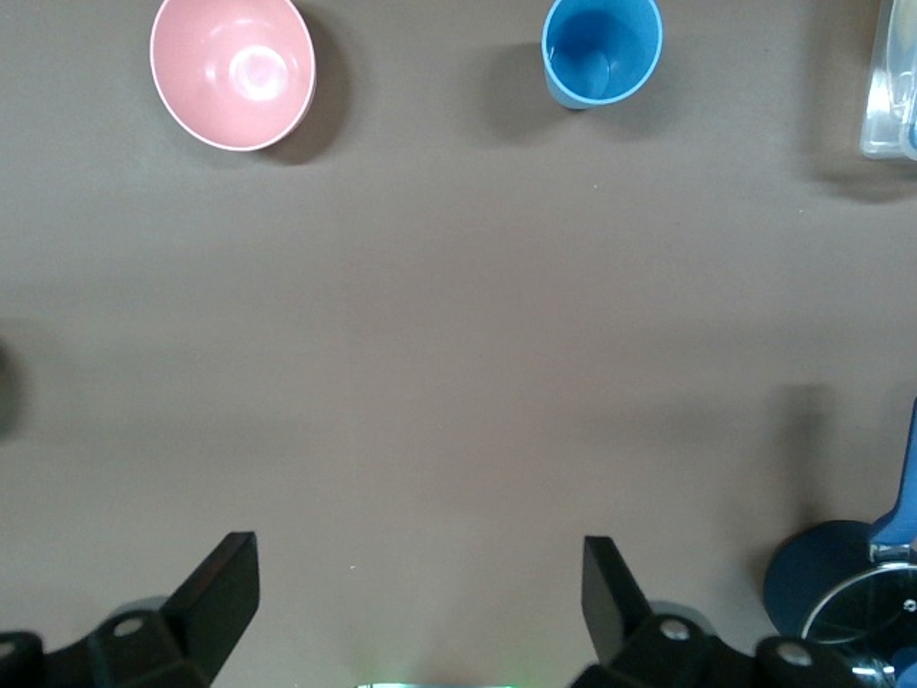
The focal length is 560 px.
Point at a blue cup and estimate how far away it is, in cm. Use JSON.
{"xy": [599, 43], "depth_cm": 46.7}
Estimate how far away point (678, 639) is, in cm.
10.0
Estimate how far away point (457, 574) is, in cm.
61.4
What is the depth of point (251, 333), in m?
0.559
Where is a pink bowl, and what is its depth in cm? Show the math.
Position in the image: (231, 60)
Endpoints: (154, 75), (314, 75)
Size in the image = 314 - 154 = 160 px
Real size ~ 13.4 cm
Distance = focal length * real size / size in the image = 560 * 13.4 / 160 = 46.9 cm
